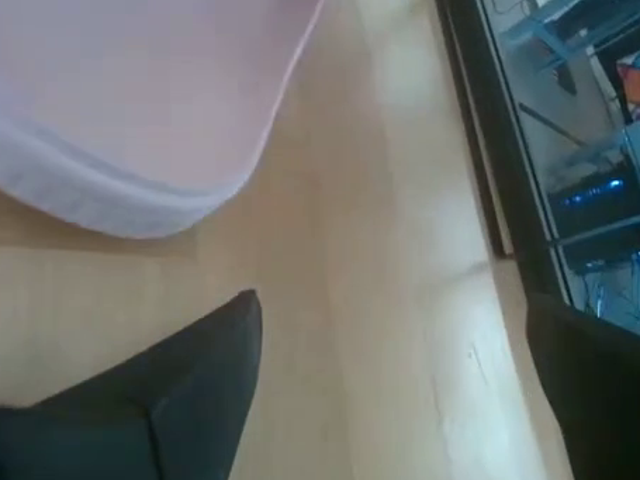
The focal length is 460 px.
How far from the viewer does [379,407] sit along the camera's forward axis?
160 mm

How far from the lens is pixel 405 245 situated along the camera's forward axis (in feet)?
0.66

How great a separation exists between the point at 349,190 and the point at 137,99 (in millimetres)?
98

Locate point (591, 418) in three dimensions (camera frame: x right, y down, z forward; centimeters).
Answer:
(4.8, 3.1, 7.7)

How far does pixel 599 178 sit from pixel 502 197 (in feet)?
7.69

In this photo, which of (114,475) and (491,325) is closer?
(114,475)

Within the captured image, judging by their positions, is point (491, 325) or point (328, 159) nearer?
point (328, 159)

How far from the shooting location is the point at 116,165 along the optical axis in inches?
3.86

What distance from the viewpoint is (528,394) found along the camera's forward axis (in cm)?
22.7

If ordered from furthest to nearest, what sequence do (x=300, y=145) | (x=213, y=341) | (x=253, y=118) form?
(x=300, y=145), (x=253, y=118), (x=213, y=341)

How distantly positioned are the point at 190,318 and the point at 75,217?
0.04 metres

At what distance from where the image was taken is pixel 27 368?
0.328ft

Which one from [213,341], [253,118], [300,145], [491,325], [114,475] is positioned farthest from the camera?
[491,325]

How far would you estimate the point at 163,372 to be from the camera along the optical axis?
0.07m

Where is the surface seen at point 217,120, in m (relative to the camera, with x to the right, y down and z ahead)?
(-0.026, -0.030, 0.119)

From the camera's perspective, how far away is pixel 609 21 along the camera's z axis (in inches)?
104.39

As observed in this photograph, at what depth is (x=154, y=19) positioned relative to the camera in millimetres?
119

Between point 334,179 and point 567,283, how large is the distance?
0.514 ft

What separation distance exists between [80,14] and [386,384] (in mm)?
142

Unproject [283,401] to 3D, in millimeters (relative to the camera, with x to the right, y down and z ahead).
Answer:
(-11, 48, 136)

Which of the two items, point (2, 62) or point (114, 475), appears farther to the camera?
point (2, 62)

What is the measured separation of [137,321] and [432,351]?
12.0 cm

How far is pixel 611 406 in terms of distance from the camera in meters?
0.07
